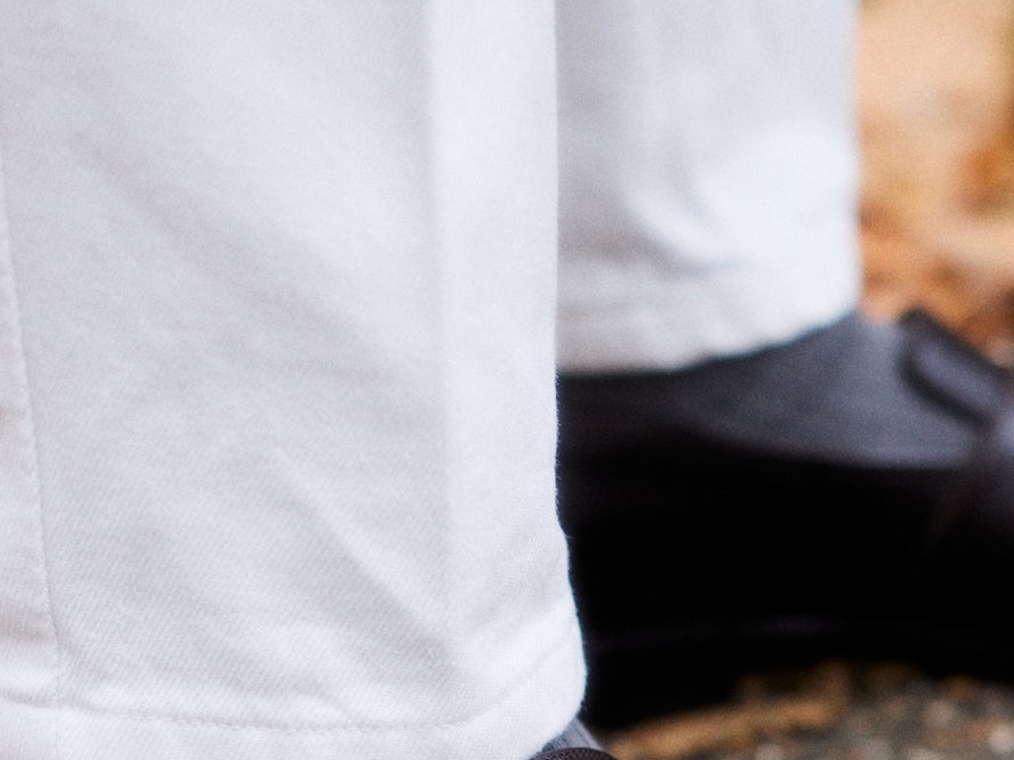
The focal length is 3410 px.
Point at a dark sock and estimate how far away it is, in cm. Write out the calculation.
Position in the image: (790, 399)
Edges: (565, 390), (971, 423)
Apparent size = √((971 - 565)² + (423 - 390)²) = 407 px
True size ≈ 12.0 cm
Distance from the camera = focal length × true size / apparent size = 3410 × 12.0 / 407 = 100.5 cm
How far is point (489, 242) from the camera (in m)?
0.733
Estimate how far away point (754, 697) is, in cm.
107.9
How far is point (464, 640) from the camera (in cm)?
74.3
